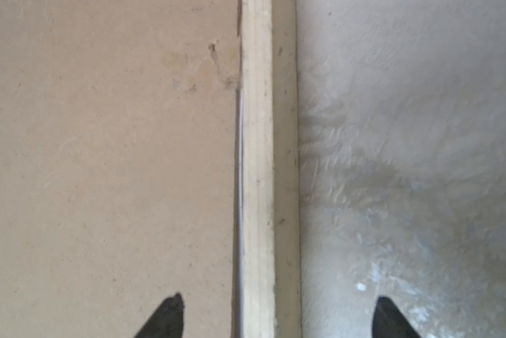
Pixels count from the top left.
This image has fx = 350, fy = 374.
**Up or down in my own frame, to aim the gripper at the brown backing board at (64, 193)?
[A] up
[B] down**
[B]

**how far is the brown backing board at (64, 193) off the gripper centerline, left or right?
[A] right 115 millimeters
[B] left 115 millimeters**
[B]

